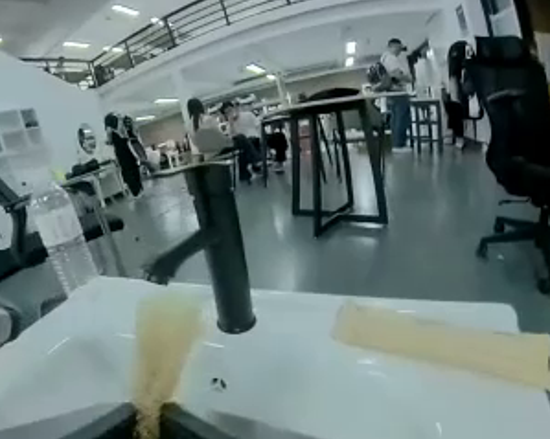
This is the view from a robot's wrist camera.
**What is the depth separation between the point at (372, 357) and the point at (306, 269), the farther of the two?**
1.25 metres.

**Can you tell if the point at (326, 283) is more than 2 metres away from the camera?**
No.

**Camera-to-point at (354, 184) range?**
2.69 metres.

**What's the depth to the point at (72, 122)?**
3.85 metres.

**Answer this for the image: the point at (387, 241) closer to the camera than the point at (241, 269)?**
No.

